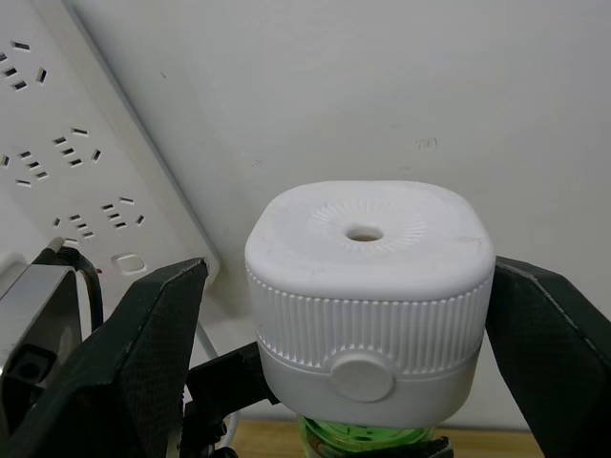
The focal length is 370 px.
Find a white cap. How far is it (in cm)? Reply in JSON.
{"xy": [369, 272], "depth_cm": 7.1}
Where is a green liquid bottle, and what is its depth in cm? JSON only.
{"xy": [326, 439], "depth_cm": 9.7}
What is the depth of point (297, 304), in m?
0.073
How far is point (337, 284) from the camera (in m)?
0.071
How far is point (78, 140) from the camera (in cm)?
19.8
